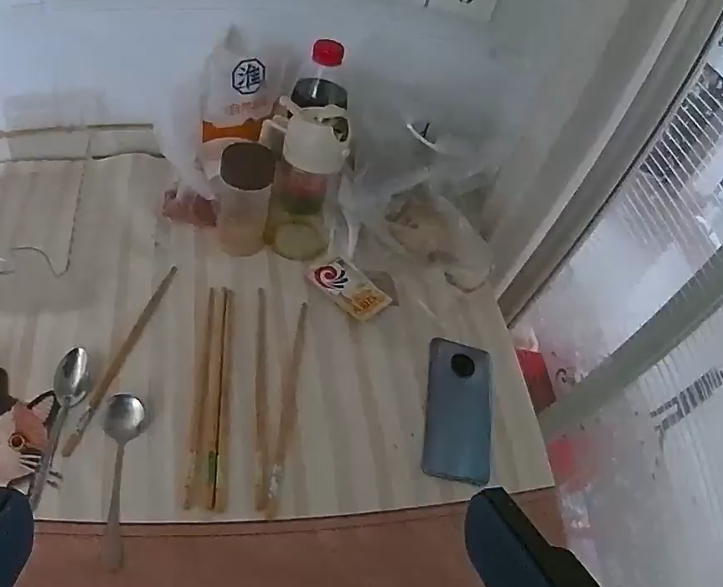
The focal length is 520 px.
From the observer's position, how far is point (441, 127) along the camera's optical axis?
69.1cm

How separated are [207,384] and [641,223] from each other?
1.629 feet

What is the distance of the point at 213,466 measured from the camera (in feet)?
1.34

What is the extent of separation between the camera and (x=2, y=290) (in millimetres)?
404

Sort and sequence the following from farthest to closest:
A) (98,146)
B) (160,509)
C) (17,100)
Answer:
(98,146), (17,100), (160,509)

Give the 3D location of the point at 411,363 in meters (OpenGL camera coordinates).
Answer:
(0.054, -0.073, -0.540)

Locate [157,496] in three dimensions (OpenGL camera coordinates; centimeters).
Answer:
(-16.6, -16.9, -38.0)

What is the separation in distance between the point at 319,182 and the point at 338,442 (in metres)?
0.25

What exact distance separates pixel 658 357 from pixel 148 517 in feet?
1.80

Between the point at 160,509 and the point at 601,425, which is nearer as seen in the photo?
the point at 160,509

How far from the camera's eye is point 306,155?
47.6cm

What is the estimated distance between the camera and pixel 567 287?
64.5cm

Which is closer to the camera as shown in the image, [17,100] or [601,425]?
[17,100]

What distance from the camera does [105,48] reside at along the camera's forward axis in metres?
0.49

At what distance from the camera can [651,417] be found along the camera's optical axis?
52.5 cm

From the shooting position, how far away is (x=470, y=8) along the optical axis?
0.54 m

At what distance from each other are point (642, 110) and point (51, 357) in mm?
659

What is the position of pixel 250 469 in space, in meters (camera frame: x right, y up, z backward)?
(-0.093, -0.152, -0.421)

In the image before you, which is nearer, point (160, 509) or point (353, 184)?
point (160, 509)

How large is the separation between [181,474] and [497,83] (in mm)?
601

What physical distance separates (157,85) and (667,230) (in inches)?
23.68

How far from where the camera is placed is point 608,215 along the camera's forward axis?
56.2cm

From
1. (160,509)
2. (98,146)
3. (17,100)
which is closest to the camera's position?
(160,509)
